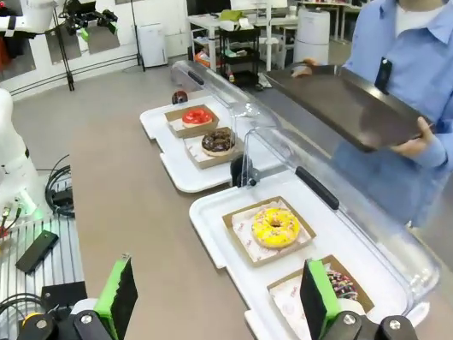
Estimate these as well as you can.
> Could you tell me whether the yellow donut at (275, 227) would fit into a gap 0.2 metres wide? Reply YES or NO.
YES
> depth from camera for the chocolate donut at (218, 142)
0.830 metres
